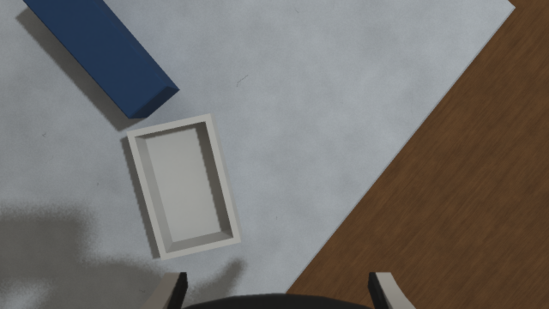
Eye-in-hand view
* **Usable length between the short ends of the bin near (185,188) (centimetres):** 7.2
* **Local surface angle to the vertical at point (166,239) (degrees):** 1
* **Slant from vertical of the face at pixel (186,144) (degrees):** 90
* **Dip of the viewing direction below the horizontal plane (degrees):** 82
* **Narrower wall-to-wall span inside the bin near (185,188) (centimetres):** 4.2
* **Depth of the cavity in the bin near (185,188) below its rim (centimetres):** 1.8
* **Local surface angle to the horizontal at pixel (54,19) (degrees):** 0
